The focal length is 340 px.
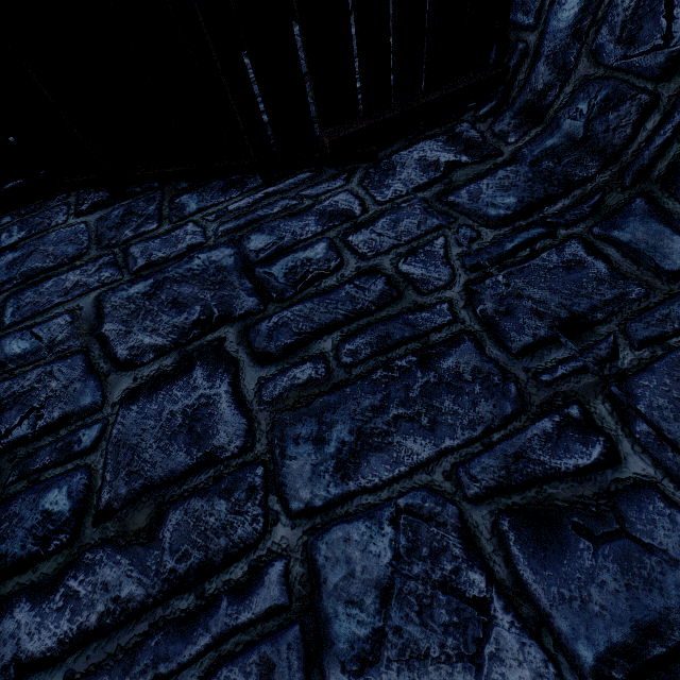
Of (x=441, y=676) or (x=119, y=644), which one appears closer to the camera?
(x=441, y=676)

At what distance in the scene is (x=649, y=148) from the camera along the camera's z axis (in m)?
2.04

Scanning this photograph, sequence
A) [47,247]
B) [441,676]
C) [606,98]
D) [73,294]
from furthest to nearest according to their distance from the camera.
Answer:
[47,247] > [73,294] > [606,98] > [441,676]

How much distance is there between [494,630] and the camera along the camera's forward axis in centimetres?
121

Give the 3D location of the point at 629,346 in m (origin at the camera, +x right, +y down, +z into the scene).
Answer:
(1.43, 0.03, 1.67)

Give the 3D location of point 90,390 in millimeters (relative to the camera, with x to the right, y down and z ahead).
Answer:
(-1499, 304, 2045)

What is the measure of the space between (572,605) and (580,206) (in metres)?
2.20

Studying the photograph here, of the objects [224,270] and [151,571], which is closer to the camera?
[151,571]

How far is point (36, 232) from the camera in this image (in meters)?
3.07

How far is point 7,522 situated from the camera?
1697 mm

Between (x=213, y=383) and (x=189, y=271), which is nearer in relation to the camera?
(x=213, y=383)

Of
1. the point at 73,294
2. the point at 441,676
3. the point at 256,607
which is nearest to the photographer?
the point at 441,676

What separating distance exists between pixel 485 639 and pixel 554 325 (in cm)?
142

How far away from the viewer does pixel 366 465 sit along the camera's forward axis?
157 centimetres

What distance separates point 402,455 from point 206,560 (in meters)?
0.97

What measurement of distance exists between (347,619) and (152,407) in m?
1.43

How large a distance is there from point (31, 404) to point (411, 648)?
2398 millimetres

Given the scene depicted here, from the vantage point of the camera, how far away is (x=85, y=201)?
10.6 ft

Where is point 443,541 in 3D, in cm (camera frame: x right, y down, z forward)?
(42, 81, 138)

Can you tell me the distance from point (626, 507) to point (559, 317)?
3.01 feet

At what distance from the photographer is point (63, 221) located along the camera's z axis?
3094 mm

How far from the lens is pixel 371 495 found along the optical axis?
1.50 metres

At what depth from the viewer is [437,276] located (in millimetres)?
2090
